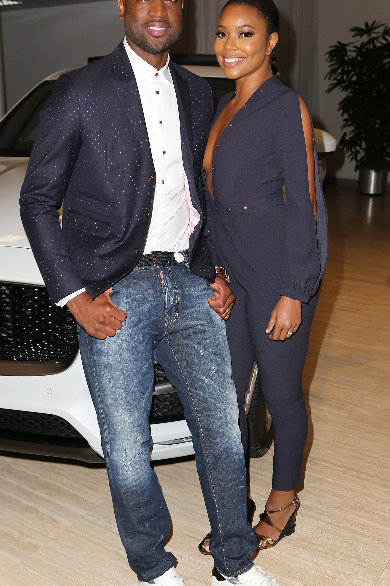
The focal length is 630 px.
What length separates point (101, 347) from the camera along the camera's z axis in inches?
54.2

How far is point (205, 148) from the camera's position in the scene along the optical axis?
159 cm

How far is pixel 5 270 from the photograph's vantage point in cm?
170

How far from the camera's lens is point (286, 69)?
930cm

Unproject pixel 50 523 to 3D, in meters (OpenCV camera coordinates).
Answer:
(-0.43, 0.69, 1.88)

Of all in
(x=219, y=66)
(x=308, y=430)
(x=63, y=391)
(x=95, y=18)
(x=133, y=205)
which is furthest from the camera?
(x=95, y=18)

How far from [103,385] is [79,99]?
0.62 metres

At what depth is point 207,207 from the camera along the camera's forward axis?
1628 millimetres

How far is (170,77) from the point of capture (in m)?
1.50

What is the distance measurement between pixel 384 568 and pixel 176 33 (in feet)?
4.84

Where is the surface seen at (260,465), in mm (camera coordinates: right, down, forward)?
(232, 608, 2218)

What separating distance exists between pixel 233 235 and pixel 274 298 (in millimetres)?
185

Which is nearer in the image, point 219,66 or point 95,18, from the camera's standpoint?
point 219,66

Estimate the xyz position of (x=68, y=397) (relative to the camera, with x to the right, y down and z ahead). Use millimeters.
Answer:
(-346, 286, 1711)

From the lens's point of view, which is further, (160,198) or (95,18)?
(95,18)

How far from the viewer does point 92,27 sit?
25.3 feet

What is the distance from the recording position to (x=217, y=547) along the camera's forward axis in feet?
5.10

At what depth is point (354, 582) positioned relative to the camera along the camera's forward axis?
1.67 metres

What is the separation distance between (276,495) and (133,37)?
1254mm

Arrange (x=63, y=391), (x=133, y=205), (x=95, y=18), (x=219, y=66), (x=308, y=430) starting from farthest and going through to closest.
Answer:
(x=95, y=18), (x=219, y=66), (x=308, y=430), (x=63, y=391), (x=133, y=205)

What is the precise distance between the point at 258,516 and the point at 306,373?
1.15m

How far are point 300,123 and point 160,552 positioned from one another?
1.06 meters

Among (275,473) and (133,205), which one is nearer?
(133,205)
